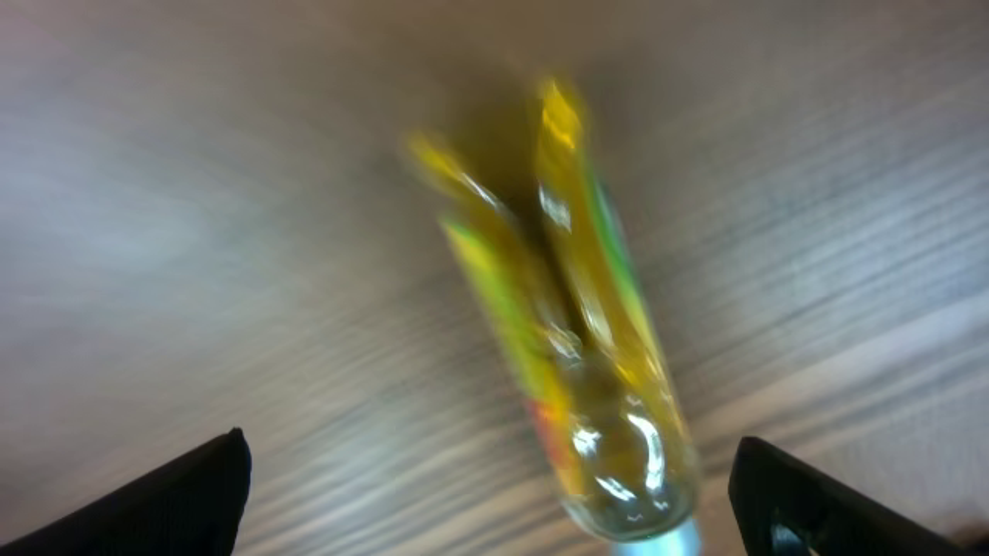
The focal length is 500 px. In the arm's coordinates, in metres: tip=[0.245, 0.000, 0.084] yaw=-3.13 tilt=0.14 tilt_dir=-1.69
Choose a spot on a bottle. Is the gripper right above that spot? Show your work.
Bottle: pixel (623, 419)
Where the gripper would land: (485, 300)
Offset right in the image ≈ 0.039 m
Offset up in the image ≈ -0.017 m
Image right, in the arm's axes = (cos(yaw), sin(yaw)) = (cos(-3.13), sin(-3.13)) = (-1.000, -0.012)
Image up, in the arm's axes = (-sin(yaw), cos(yaw)) = (0.012, -1.000)
Move = offset right × image right + offset up × image up = 0.039 × (-1.000, -0.012) + (-0.017) × (0.012, -1.000) = (-0.039, 0.017) m
Target = tip + move = (0.245, 0.000) + (-0.039, 0.017) = (0.206, 0.017) m
Distance to move = √((-0.039)² + 0.017²) = 0.043 m
Lined up (within 0.02 m)? 0.043 ≥ 0.02, so no
